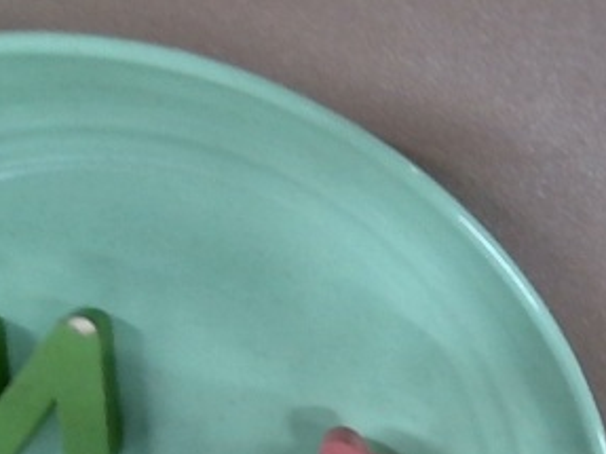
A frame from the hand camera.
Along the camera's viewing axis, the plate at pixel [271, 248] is 15.6 cm out.
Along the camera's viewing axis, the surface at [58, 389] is 15.8 cm out.
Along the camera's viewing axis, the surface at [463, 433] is 15.5 cm out.
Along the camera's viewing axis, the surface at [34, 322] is 16.3 cm out.
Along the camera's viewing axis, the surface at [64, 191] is 15.8 cm out.
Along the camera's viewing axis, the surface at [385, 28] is 15.5 cm out.
